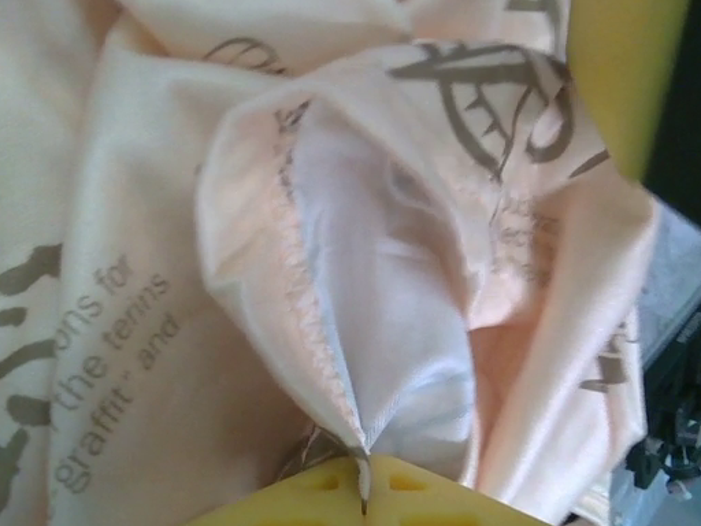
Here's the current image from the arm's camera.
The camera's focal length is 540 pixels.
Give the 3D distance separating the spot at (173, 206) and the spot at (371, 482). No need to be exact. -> The distance of the spot at (173, 206) from the spot at (371, 482) is about 5 centimetres.
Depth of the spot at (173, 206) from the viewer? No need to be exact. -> The estimated depth of the spot at (173, 206) from the camera is 9 centimetres.
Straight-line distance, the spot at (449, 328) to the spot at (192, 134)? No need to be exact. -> The vector from the spot at (449, 328) to the spot at (192, 134) has a length of 6 centimetres.
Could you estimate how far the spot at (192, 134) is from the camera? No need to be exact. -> From the lens, the spot at (192, 134) is about 9 centimetres away.
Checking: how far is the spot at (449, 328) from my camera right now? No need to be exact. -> Measured from the camera, the spot at (449, 328) is 10 centimetres away.
